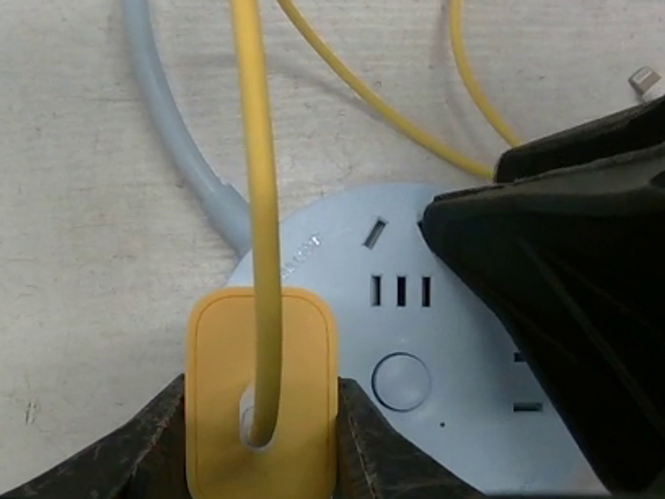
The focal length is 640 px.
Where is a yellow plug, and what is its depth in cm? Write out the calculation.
Pixel: (281, 481)
Opposite edges: (186, 404), (336, 404)
Size in the image = 336 − 186 = 150 px
Physical size ≈ 2.7 cm
Depth = focal length × physical size / size in the image = 640 × 2.7 / 150 = 11.5 cm
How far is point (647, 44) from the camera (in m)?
0.192
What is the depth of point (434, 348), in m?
0.158
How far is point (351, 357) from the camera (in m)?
0.157
